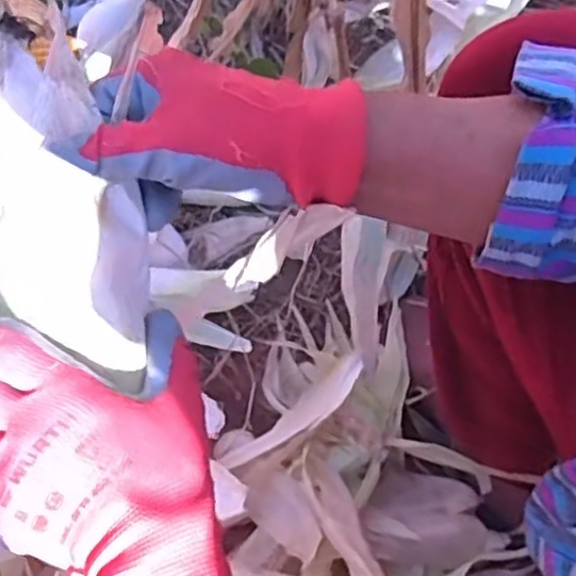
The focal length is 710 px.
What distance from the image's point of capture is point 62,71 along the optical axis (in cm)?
31.4

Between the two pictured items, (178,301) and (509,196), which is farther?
(178,301)

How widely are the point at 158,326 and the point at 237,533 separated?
1.310ft

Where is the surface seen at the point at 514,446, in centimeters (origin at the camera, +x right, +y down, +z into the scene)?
(18.1, 12.8, 60.3)

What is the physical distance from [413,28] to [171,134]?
0.354m

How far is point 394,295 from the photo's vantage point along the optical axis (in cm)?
77.7

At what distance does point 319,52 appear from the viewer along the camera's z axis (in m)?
0.825

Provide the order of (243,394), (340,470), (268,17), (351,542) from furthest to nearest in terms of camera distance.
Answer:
1. (268,17)
2. (243,394)
3. (340,470)
4. (351,542)

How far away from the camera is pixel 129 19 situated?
0.796 meters

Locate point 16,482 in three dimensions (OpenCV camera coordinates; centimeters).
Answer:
(-10.8, 7.8, 27.6)

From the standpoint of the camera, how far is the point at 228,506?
24.51 inches

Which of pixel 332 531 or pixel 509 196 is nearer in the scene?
pixel 509 196

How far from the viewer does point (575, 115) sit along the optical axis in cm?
33.1

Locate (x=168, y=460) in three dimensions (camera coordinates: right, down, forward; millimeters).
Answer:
(-48, 69, 284)

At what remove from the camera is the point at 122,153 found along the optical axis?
0.302 metres

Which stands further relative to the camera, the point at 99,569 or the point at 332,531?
the point at 332,531

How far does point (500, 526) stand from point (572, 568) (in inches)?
10.51

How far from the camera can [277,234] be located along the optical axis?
35.1 centimetres

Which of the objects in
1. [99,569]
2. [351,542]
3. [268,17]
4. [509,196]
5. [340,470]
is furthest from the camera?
[268,17]

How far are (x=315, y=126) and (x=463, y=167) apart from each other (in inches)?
2.74

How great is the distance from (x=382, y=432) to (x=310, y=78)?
1.336ft

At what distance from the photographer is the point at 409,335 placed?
2.461ft

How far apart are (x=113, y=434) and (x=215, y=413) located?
1.380ft
